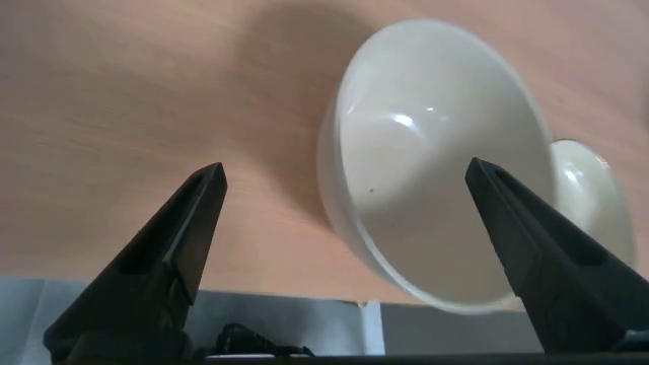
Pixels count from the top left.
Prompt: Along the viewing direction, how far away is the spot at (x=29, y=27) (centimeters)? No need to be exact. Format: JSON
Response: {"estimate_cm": 16}

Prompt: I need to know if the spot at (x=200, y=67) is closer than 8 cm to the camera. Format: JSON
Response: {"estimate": false}

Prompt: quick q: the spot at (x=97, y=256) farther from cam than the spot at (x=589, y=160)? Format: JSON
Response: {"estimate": false}

